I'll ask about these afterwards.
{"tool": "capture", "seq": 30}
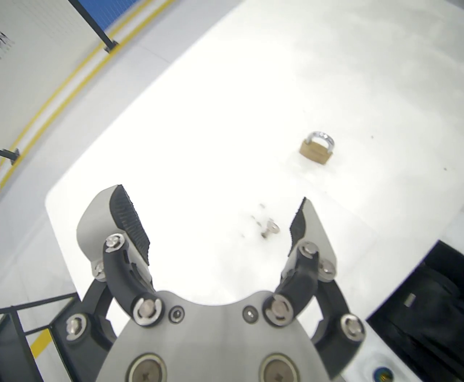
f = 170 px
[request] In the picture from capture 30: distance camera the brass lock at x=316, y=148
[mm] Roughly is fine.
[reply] 245 millimetres
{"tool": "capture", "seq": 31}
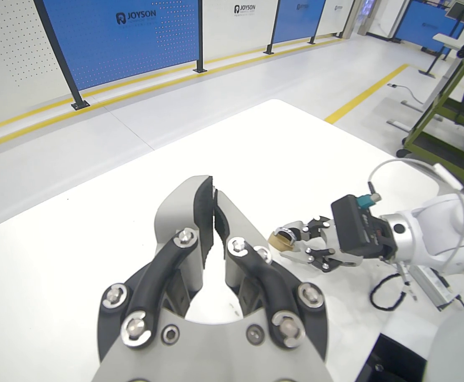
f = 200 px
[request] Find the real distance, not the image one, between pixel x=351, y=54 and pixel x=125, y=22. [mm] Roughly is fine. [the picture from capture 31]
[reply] 3781 millimetres
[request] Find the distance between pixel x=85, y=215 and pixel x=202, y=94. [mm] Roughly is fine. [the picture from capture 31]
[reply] 1953 millimetres
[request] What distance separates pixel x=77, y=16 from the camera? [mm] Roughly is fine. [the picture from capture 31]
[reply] 1342 millimetres
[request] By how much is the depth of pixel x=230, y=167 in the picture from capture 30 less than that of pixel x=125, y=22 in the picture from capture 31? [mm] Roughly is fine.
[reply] 1302 millimetres
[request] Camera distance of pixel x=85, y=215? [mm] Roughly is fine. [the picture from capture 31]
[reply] 381 millimetres
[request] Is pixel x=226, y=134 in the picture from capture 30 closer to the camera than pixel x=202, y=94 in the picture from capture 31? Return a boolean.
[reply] true
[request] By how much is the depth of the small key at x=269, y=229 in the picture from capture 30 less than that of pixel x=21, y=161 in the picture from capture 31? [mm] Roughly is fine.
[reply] 958 millimetres
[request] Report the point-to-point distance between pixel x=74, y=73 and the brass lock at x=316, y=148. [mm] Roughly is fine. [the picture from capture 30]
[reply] 2209 millimetres
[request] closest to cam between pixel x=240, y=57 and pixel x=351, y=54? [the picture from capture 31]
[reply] pixel x=240, y=57
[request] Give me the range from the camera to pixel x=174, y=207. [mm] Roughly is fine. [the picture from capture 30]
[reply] 317 millimetres
